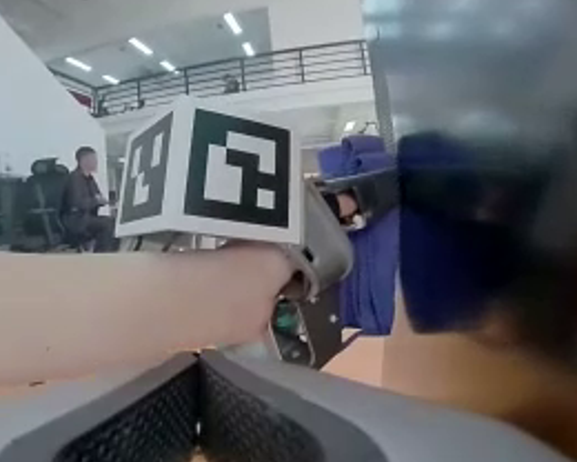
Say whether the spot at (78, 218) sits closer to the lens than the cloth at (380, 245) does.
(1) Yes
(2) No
2

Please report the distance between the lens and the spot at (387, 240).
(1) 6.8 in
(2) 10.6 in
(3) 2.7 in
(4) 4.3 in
2

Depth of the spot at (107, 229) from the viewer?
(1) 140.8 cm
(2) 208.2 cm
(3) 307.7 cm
3

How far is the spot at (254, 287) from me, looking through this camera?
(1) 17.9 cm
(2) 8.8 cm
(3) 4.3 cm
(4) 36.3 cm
1

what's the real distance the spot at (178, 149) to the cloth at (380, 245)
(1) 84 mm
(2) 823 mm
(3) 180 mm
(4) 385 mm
3

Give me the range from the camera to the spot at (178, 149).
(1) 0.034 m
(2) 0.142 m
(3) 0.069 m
2

